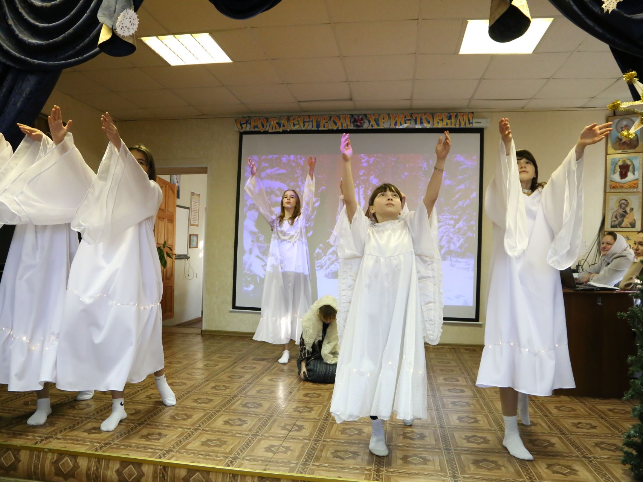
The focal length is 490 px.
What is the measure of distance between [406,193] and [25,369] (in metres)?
4.68

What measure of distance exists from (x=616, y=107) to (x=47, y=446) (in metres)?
3.34

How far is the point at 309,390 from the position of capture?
4.00m

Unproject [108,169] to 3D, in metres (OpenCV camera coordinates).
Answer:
(-1.27, -0.43, 2.89)

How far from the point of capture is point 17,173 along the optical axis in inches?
116

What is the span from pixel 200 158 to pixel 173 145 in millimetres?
453

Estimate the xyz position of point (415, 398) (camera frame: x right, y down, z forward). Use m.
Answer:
(0.48, 0.82, 2.55)

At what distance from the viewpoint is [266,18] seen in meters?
4.06

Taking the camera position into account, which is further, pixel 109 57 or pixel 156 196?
pixel 109 57

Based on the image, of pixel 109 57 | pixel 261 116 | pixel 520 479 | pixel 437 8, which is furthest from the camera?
pixel 261 116

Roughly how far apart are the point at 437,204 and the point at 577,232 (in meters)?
3.58

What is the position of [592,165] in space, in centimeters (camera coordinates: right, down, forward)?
(329, -91, 602)

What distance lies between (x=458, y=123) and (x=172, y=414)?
15.8 ft

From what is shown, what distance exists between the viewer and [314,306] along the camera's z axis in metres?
4.30

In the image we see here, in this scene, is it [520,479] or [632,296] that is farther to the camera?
[632,296]

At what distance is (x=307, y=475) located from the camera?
2.36 m

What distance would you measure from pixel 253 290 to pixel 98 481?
421 cm

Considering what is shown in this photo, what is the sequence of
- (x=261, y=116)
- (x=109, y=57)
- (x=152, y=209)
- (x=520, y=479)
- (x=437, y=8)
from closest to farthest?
1. (x=520, y=479)
2. (x=152, y=209)
3. (x=437, y=8)
4. (x=109, y=57)
5. (x=261, y=116)

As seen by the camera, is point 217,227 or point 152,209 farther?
point 217,227

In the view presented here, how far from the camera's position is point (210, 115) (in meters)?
6.77

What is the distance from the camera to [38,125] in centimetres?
554

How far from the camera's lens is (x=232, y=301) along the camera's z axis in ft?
22.0

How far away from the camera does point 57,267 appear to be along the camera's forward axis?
3.05 m
